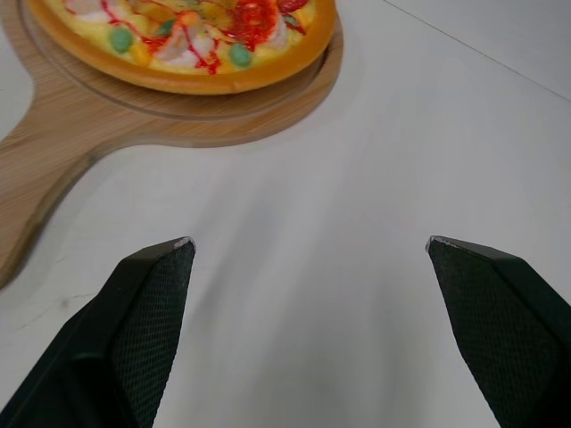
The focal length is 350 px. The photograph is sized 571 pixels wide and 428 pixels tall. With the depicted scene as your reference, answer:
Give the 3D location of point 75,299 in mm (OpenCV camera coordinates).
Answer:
(-87, 35, 142)

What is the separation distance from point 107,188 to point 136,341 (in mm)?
120

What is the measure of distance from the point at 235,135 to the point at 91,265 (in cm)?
9.2

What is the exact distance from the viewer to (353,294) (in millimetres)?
166

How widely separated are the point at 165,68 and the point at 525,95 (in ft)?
0.891

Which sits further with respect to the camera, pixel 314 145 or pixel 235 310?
pixel 314 145

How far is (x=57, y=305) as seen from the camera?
14.0 centimetres

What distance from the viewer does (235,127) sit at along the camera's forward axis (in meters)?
0.184

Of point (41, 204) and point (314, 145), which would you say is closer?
point (41, 204)

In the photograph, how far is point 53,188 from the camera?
149 mm

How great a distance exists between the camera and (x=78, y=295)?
143mm

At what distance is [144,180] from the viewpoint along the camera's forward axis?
0.169 metres

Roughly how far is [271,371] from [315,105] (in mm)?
148

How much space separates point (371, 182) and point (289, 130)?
56 millimetres

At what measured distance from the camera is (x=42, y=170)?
0.490 feet

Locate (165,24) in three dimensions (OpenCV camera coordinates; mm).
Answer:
(-60, -93, 170)

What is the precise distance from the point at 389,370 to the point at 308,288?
0.050 meters

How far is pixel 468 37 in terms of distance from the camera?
28.8 centimetres

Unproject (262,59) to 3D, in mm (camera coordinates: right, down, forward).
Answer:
(-13, -80, 179)

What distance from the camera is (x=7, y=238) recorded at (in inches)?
5.39
